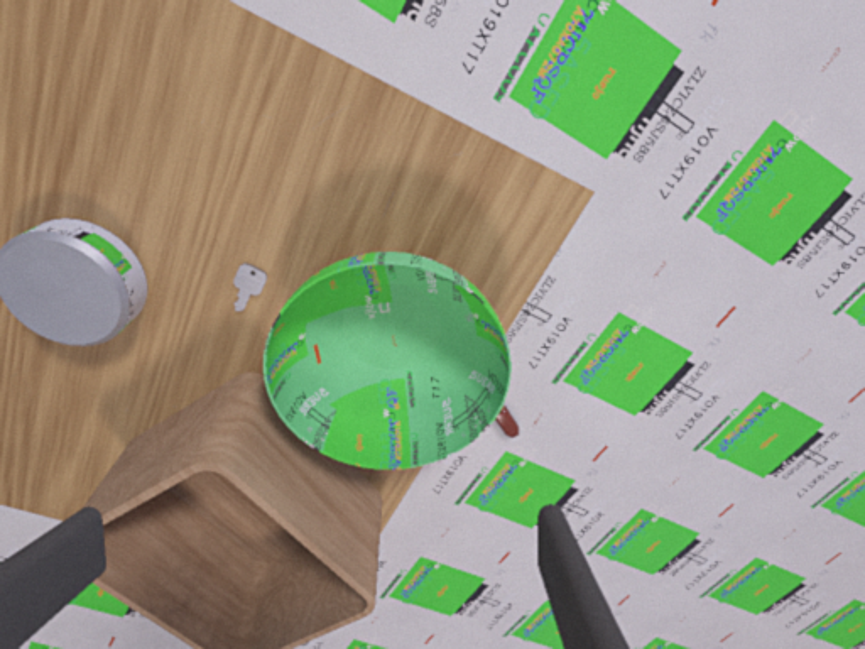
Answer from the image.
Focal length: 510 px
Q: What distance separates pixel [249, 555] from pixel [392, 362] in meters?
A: 0.27
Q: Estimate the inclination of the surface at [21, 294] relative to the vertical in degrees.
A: 90
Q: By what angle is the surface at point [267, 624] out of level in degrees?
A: 90
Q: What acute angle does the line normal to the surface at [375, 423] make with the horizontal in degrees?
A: 32
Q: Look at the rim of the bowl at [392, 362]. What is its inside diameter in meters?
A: 0.16
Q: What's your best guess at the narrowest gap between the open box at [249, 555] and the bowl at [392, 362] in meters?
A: 0.03
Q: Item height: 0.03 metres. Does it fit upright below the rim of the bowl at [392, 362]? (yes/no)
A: Yes.
